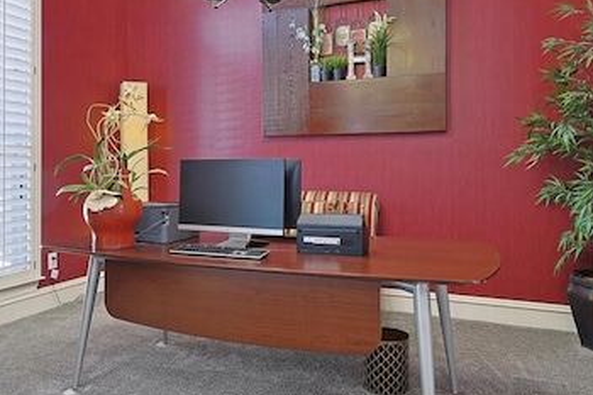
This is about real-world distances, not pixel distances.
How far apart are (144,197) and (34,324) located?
1328 millimetres

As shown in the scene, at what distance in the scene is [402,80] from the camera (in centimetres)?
346

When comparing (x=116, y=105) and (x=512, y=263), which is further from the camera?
(x=116, y=105)

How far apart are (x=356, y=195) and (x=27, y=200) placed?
2.25 meters

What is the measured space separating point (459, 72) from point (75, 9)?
285 centimetres

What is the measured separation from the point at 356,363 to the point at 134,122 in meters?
2.46

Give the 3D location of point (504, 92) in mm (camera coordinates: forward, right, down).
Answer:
(3339, 1305, -677)

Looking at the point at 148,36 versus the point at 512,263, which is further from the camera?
the point at 148,36

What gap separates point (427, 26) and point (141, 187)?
2.48m

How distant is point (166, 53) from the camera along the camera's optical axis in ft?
13.8

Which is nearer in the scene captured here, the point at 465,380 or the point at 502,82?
the point at 465,380

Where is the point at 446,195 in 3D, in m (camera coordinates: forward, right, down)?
(3.51, 0.98, -0.02)

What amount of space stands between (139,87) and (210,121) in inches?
26.2

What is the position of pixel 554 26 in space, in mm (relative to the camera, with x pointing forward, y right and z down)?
(3219, 1574, -1059)

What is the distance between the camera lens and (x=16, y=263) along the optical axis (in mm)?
3325

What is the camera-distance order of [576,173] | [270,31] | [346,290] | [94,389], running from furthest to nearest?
1. [270,31]
2. [576,173]
3. [94,389]
4. [346,290]

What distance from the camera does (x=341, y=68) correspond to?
362cm

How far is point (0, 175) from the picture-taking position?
3.16 m

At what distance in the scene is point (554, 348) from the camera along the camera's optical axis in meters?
3.00

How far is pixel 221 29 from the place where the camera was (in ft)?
13.2

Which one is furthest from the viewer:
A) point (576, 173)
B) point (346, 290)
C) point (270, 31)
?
point (270, 31)

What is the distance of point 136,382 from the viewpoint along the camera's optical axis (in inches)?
95.5

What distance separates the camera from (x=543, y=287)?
3.37m
